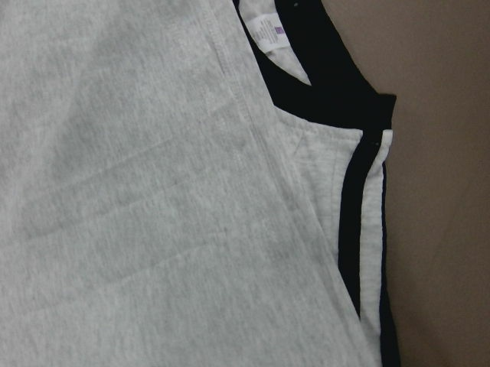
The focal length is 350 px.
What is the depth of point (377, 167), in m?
0.20
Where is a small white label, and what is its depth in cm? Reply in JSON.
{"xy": [266, 30], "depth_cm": 22.4}
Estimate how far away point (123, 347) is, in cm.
19.8
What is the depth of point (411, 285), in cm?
18.9
